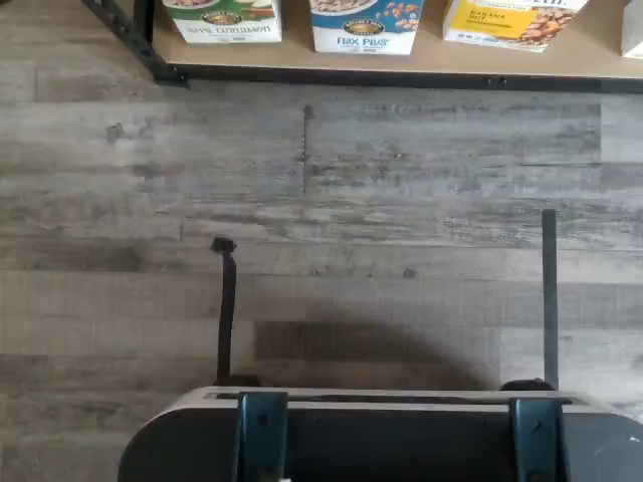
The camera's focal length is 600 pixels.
Operator: How far away does point (25, 362) sit from the point where this was shot? Round it.
Robot: 89 centimetres
Operator: Depth reading at point (517, 369)? Round it.
Robot: 87 centimetres
Operator: Find the depth of point (549, 282). Round it.
Robot: 86 centimetres
Operator: How far does the camera sit from point (435, 213)? Round it.
Robot: 87 centimetres
Operator: Is point (576, 217) nearer than 50 centimetres to the camera or not? Return a boolean.
Robot: false
Operator: How far away does point (349, 236) sit from the point where this was shot? Round it.
Robot: 88 centimetres
